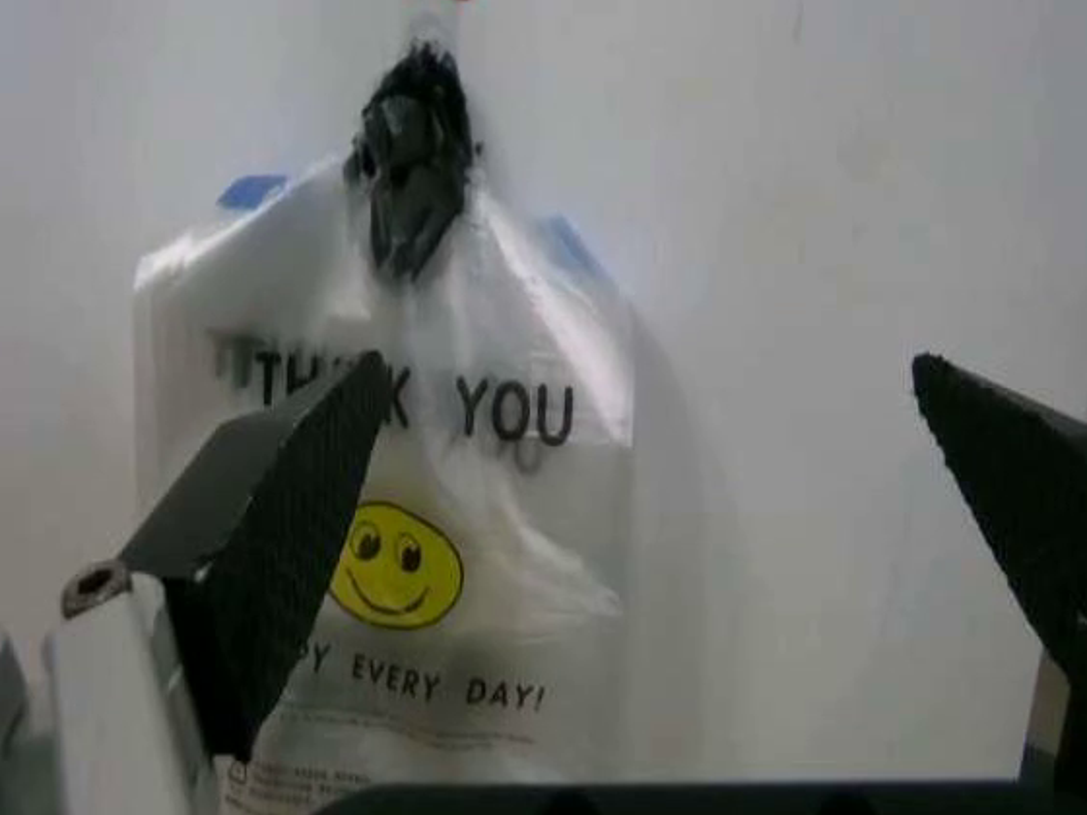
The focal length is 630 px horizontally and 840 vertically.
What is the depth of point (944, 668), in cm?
47.4
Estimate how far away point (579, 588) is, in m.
0.406
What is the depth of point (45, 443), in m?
0.490
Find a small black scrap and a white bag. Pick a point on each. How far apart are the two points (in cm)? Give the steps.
Small black scrap: pixel (408, 162), depth ≈ 41.5 cm
White bag: pixel (461, 658), depth ≈ 43.7 cm
Gap in the image plane ≈ 25.5 cm
Depth gap = 43.7 − 41.5 = 2.2 cm
Straight-line distance = √(gap in the image plane² + depth gap²) = √(25.5² + 2.2²) = 25.6 cm
